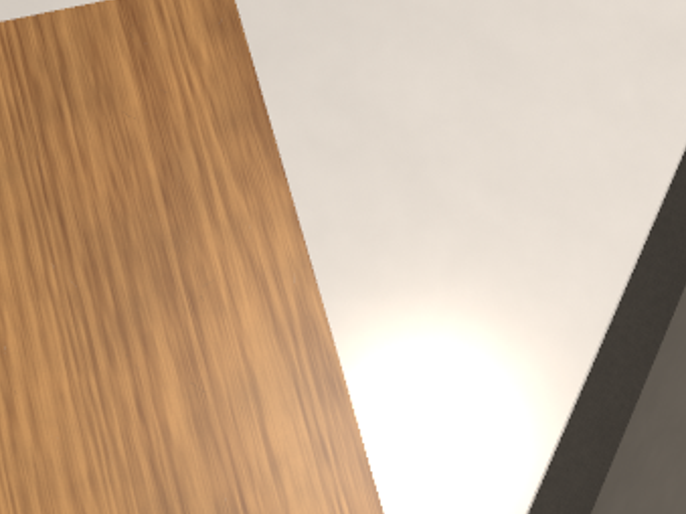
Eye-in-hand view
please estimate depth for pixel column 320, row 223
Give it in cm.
52.4 centimeters
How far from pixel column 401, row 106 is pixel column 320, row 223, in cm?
8.6 centimeters
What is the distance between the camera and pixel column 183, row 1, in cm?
54.5 centimeters
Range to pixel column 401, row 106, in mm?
549 millimeters
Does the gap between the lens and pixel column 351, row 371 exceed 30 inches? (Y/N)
N
